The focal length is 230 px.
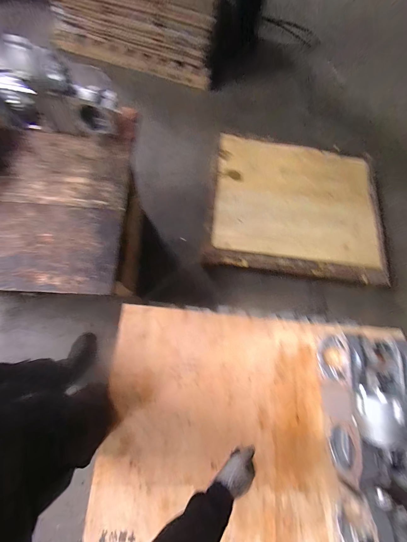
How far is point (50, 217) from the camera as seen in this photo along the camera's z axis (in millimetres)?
936

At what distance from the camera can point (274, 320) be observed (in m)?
0.915

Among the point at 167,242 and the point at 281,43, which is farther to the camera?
the point at 281,43

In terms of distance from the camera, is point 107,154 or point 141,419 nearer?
point 141,419

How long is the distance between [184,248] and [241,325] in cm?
64.9

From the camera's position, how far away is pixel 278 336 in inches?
35.66

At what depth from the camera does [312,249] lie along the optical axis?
56.98 inches

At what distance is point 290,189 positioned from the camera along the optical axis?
61.81 inches

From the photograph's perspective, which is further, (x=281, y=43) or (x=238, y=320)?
(x=281, y=43)

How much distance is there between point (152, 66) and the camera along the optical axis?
2012 mm

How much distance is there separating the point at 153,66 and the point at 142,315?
2.271 m

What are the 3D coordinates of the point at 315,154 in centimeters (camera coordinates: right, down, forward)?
(78.4, -81.5, 161.5)

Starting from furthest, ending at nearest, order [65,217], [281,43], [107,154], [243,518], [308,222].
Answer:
[281,43] > [308,222] > [107,154] > [65,217] > [243,518]

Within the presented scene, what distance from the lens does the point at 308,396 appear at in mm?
861

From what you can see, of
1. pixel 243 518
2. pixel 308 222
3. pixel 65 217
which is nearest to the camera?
pixel 243 518

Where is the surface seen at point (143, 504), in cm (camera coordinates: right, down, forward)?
(-18.7, 72.3, 71.5)

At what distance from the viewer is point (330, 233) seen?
1.483m

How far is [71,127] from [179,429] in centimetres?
136.7

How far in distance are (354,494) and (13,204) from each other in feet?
5.300

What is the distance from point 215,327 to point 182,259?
599mm

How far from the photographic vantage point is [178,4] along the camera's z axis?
67.63 inches

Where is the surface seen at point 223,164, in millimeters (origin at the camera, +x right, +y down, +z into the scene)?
(135, -731, 1591)

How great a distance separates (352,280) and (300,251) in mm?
341
